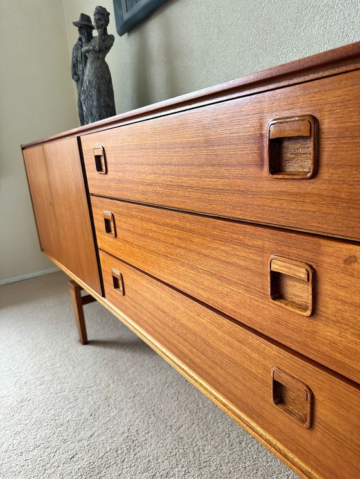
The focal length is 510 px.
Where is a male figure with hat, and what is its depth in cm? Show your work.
Pixel: (80, 57)
Opposite edges: (80, 124), (84, 13)
Apparent span = √((84 - 80)² + (124 - 13)²) = 111 px
Real span ≈ 39.2 cm
Depth = focal length · real span / apparent span = 510 · 39.2 / 111 = 180.1 cm
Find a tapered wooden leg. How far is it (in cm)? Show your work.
Pixel: (80, 308)
Opposite edges: (74, 281), (84, 343)
Apparent span = √((84 - 74)² + (343 - 281)²) = 63 px
Real span ≈ 22.1 cm
Depth = focal length · real span / apparent span = 510 · 22.1 / 63 = 178.9 cm
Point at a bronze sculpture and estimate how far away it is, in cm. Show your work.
Pixel: (98, 72)
Opposite edges: (96, 121), (101, 6)
Apparent span = √((101 - 96)² + (121 - 6)²) = 115 px
Real span ≈ 38.7 cm
Depth = focal length · real span / apparent span = 510 · 38.7 / 115 = 171.6 cm
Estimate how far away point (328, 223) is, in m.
0.90
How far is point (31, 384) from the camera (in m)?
1.61
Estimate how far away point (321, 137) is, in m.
0.88
